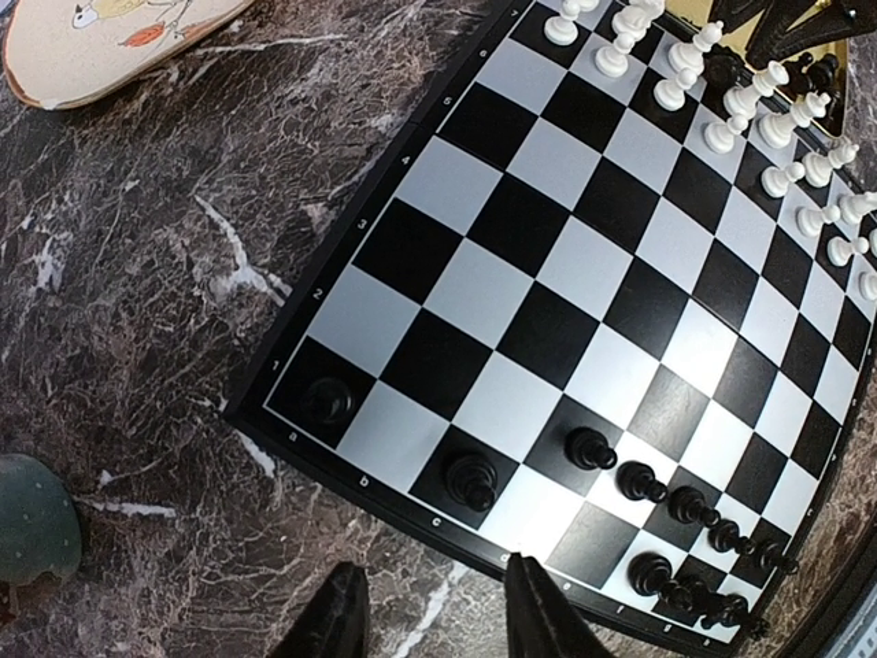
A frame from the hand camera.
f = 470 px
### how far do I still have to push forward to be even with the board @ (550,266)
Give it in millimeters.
approx. 110 mm

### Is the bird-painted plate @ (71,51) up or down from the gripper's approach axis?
up

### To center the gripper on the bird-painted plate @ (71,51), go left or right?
left

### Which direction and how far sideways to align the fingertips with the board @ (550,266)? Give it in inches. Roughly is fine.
2 in to the right

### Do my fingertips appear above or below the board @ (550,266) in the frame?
below

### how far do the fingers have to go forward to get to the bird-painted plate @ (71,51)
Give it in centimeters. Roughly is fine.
approx. 17 cm

